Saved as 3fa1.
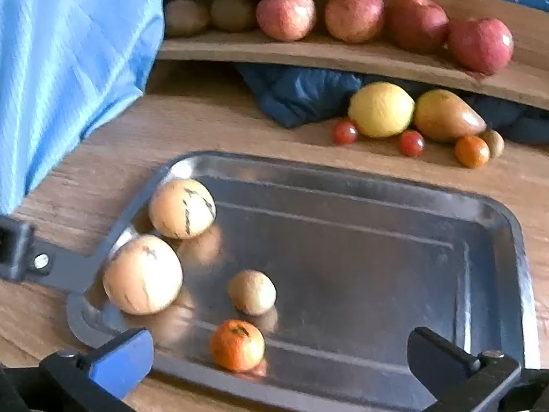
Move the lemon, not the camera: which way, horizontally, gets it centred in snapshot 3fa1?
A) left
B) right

A)

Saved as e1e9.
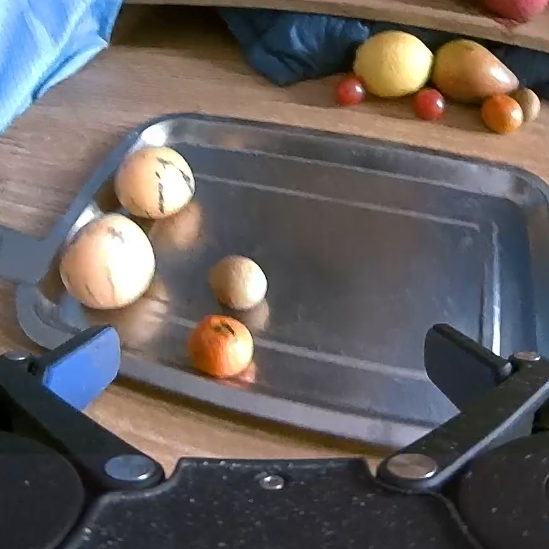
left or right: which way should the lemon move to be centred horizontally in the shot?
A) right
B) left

B)

